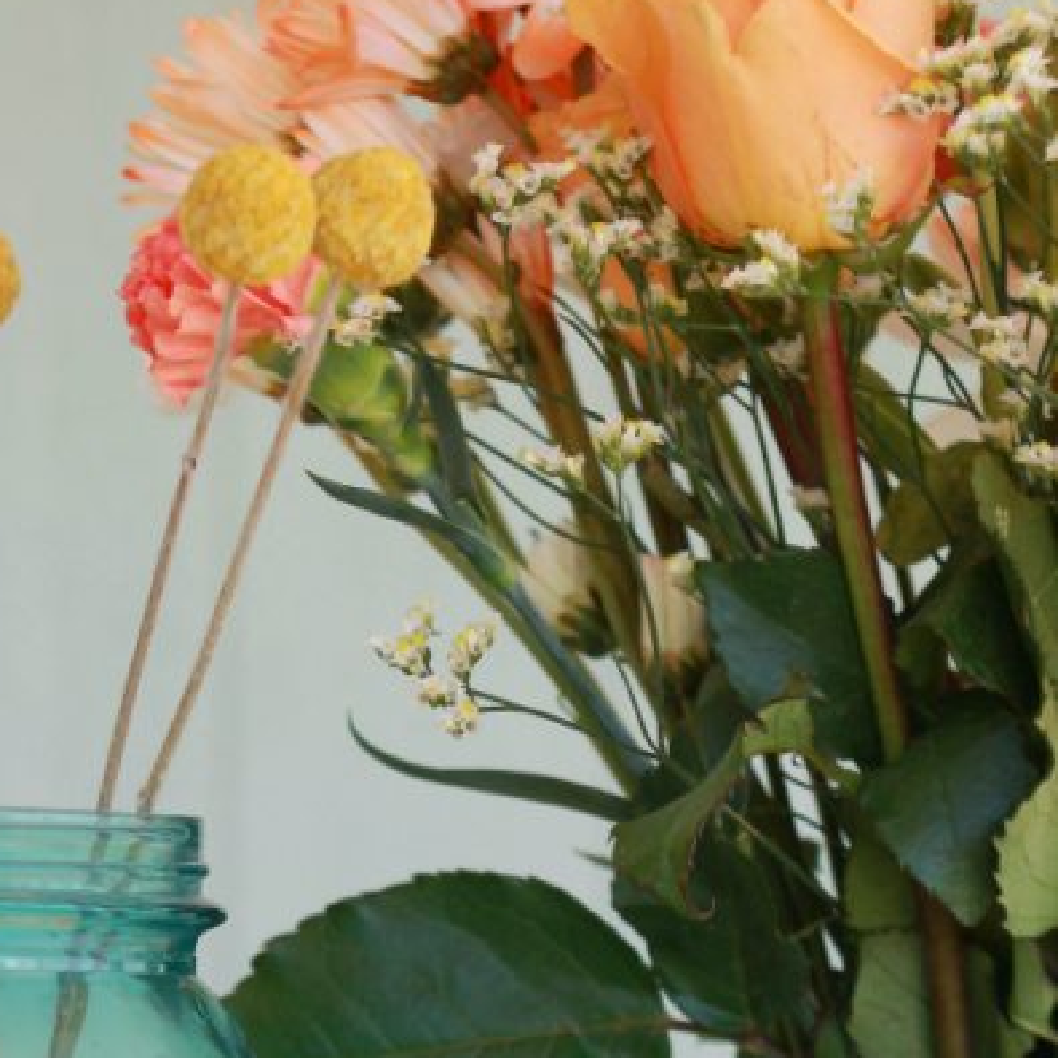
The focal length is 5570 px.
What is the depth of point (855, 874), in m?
1.049
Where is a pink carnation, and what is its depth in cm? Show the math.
Pixel: (194, 309)
Opposite edges: (124, 304), (306, 317)
Size in pixels = √((306 − 124)² + (317 − 304)²) = 182 px
Real size ≈ 3.5 cm
Depth = focal length × real size / size in pixels = 5570 × 3.5 / 182 = 107.1 cm
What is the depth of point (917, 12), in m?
1.007
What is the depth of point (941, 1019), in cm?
106.1
